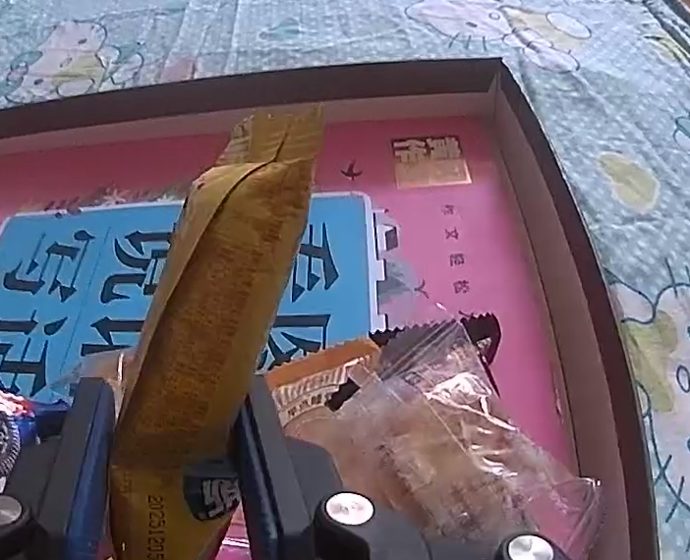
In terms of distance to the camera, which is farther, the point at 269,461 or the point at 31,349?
the point at 31,349

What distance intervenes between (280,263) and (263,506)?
0.140 ft

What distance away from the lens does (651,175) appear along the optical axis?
25.3 cm

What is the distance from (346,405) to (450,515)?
0.150ft

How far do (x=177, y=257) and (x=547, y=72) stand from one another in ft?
0.88

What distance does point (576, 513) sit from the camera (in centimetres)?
11.6

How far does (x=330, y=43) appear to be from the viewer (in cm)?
33.0

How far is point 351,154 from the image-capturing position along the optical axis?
263 mm

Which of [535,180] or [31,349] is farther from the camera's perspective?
[535,180]

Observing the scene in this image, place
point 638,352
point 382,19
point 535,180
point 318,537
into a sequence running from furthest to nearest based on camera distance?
point 382,19, point 535,180, point 638,352, point 318,537

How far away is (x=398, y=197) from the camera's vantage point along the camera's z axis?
24.5cm

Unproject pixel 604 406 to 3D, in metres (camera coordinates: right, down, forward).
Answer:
(0.077, 0.036, 0.162)

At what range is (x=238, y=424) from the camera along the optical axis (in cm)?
10.9

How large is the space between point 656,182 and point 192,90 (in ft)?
0.73

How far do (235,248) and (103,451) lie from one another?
0.04m

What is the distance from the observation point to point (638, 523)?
0.13 meters

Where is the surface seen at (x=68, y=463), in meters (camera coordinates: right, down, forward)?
(-0.043, 0.030, 0.086)

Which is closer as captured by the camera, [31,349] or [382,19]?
[31,349]

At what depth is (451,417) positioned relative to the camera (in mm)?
126

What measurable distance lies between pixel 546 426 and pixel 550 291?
51mm

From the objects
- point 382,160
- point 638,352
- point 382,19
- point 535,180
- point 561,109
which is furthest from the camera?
point 382,19

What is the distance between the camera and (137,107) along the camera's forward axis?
0.27 metres

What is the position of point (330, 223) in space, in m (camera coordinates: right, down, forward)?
(-0.005, -0.022, 0.237)
